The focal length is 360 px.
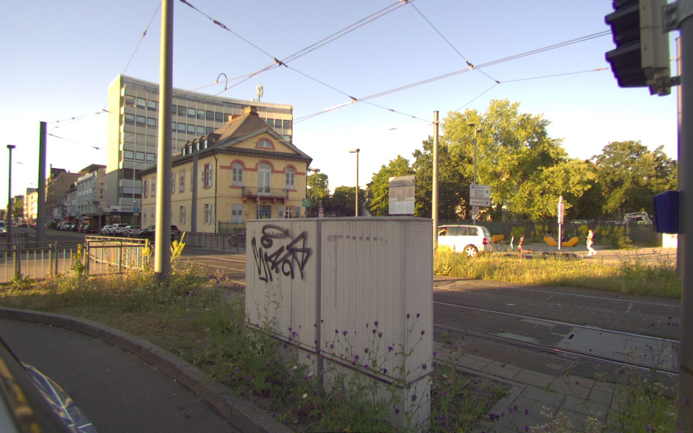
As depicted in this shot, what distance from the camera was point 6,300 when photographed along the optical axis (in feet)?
20.1

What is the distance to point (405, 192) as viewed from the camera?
58.0 m

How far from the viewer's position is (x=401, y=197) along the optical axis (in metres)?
58.5

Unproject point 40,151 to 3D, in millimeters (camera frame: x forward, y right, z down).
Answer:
(18193, -15200, -3161)

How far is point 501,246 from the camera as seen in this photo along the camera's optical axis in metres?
16.9

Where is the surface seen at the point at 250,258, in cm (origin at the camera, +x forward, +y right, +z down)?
(1659, -419, 192)

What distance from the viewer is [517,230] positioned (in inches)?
1509

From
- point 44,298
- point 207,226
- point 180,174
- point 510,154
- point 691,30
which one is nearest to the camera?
point 691,30

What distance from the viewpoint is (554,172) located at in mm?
52582

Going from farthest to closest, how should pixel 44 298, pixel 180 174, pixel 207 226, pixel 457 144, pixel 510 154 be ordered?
1. pixel 457 144
2. pixel 510 154
3. pixel 180 174
4. pixel 207 226
5. pixel 44 298

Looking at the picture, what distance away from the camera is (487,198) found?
26.4m

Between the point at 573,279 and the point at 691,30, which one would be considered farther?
the point at 573,279

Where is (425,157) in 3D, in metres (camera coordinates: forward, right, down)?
(63.74, 14.85, -9.94)

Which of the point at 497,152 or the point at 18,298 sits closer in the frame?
the point at 18,298

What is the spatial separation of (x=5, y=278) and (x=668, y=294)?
1564 centimetres

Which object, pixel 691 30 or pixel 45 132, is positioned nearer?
pixel 691 30

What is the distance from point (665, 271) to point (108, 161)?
3239 inches

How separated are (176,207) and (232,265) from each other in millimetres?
35018

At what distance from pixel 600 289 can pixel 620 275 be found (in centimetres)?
212

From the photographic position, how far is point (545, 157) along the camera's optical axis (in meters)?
62.5

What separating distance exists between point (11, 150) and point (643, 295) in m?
22.2

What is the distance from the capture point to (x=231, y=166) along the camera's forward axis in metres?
36.6

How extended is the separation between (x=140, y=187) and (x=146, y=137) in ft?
30.1
